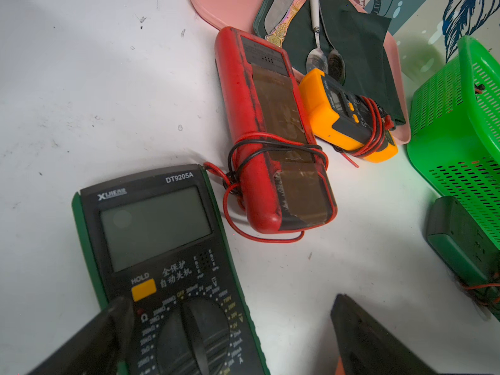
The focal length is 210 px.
> After rotating the image a quarter turn to the right, would the red face-down multimeter at <282, 176> sit above or below the green-edged black multimeter at <149, 223>?
Options: below | above
below
> Making a two-panel strip of the red face-down multimeter at <282, 176> and the green-edged black multimeter at <149, 223> arranged as they are in the photo, which panel goes on the right, the green-edged black multimeter at <149, 223> or the red face-down multimeter at <282, 176>?
Options: the green-edged black multimeter | the red face-down multimeter
the red face-down multimeter
> If the photo were flipped upside down, which of the red face-down multimeter at <282, 176> or the orange multimeter at <342, 117> would end up nearer the top edge?
Options: the orange multimeter | the red face-down multimeter
the red face-down multimeter
> Suppose someone nudged the orange multimeter at <342, 117> closer to the gripper. In the camera's view, would it shift left or right?
Options: left | right
left
> After turning this image 90 degrees to the left, is the orange multimeter at <342, 117> in the top or bottom half?
Options: bottom | top
top
